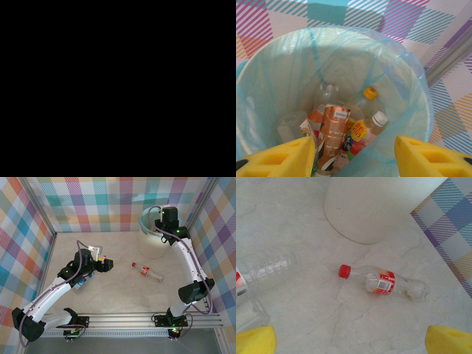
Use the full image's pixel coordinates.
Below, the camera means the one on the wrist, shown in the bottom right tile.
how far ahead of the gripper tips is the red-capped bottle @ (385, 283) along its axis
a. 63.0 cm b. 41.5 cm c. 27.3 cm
c. 27.3 cm

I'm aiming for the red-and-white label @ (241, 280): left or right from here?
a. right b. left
b. left

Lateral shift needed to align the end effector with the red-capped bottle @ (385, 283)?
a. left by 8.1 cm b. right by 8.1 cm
b. right by 8.1 cm

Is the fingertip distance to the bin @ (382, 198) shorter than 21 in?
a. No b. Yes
b. Yes

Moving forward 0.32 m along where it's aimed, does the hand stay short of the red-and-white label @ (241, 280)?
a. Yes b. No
b. No

